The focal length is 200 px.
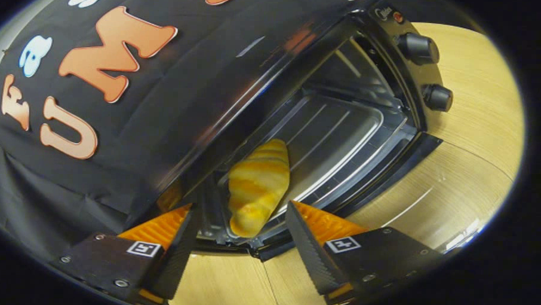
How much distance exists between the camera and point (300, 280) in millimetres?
198

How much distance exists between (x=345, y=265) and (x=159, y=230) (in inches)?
3.89

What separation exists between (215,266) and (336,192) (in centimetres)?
27.2

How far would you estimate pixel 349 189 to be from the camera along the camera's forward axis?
22.3 cm

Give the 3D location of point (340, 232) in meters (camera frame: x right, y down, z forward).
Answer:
(0.040, 0.051, 0.095)

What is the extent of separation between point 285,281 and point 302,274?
0.028m

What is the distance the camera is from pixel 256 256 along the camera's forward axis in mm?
251

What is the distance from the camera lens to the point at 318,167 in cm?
23.9

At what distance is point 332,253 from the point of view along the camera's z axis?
0.070 metres

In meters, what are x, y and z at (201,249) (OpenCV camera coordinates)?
(-0.084, 0.150, 0.218)

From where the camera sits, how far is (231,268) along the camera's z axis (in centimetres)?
27.5

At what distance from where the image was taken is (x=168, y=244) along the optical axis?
0.082 meters

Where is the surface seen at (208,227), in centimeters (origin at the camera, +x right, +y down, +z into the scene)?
(-8.4, 12.5, 25.0)

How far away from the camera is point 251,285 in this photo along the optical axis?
231 mm

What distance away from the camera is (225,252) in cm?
23.9
